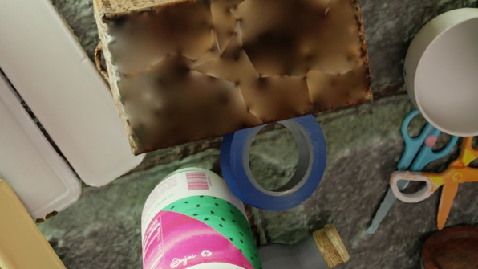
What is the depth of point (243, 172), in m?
0.60
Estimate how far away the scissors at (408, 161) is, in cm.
66.0
